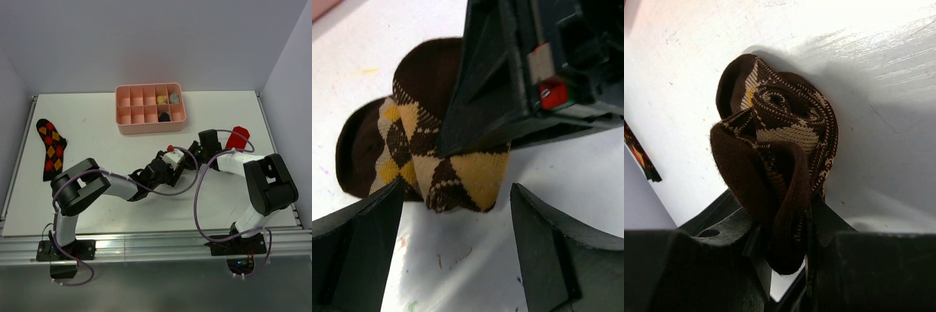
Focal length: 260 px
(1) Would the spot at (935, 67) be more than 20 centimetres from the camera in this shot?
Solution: No
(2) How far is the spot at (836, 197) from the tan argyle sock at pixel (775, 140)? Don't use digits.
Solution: Eight centimetres
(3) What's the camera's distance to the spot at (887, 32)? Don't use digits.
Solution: Nine centimetres
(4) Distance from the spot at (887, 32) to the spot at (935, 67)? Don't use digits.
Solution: Two centimetres
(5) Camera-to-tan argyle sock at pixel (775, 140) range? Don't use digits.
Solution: Eleven centimetres
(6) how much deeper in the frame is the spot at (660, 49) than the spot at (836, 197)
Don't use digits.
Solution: Eight centimetres
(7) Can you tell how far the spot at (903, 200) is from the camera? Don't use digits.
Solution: Thirteen centimetres
